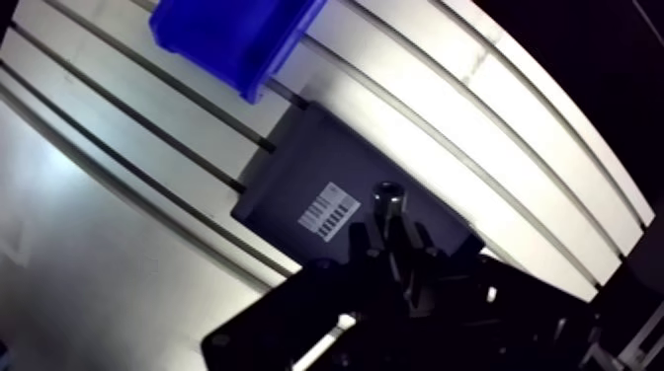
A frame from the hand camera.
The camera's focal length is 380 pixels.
The blue bin seen at (236, 37) is at a depth of 12 inches.
The estimated width of the small white label seen at (333, 207) is 2 inches.
The estimated depth of the small white label seen at (333, 207) from the camera is 14 inches.
